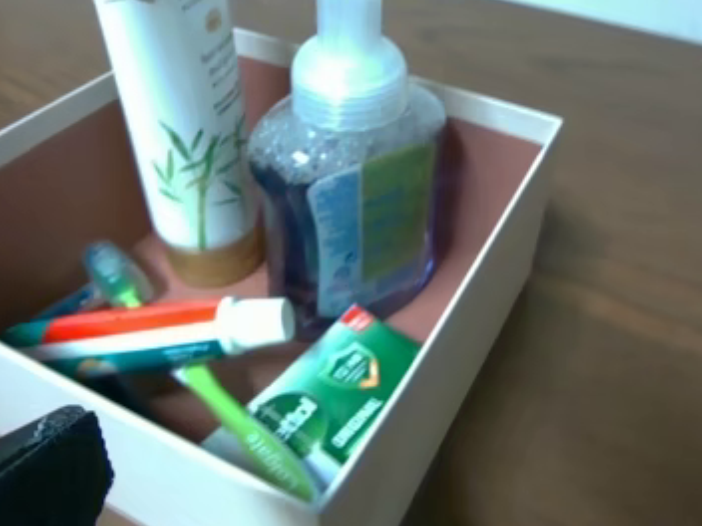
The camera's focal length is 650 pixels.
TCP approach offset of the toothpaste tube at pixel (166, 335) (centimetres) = 12.6
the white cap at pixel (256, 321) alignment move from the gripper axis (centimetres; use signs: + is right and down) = -5.5, 5.4
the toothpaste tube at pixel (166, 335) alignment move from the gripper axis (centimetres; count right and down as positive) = -8.9, 6.1
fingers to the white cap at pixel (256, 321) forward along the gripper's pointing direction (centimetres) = 12.5
